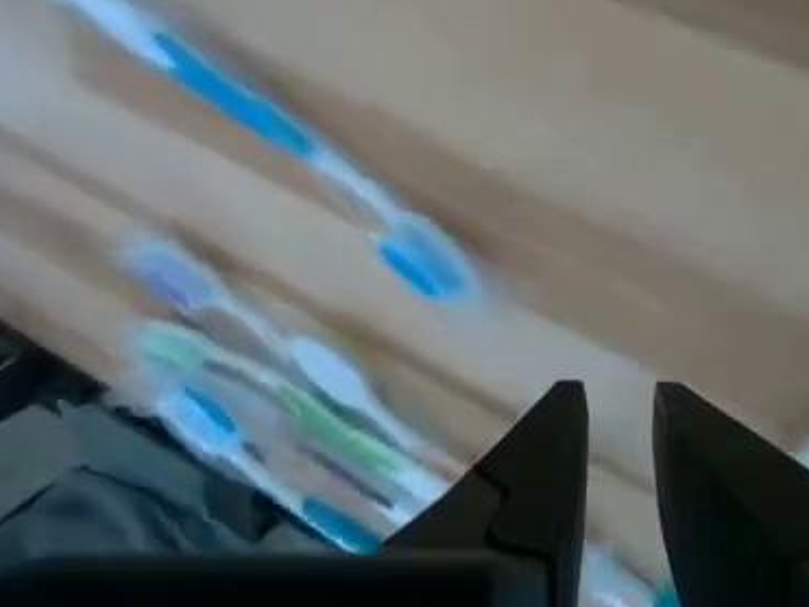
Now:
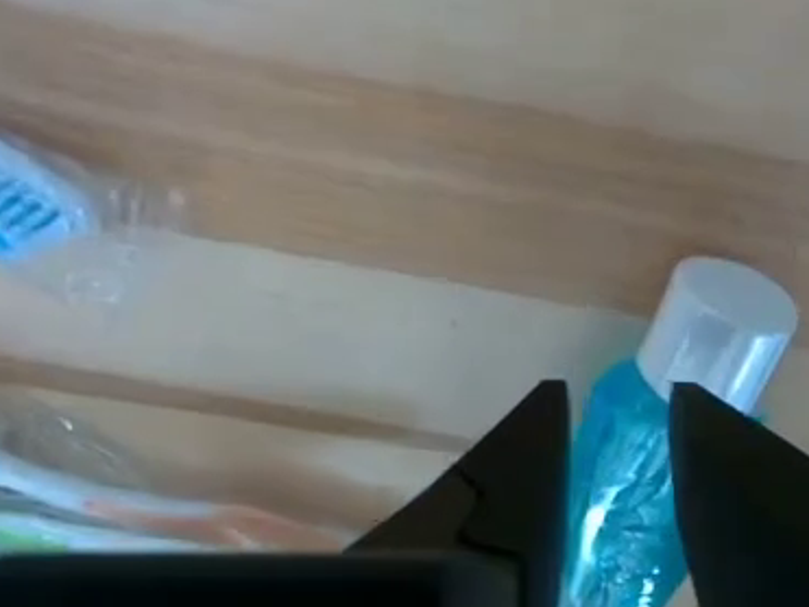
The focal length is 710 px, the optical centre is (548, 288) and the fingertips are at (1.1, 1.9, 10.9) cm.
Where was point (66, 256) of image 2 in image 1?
[462, 304]
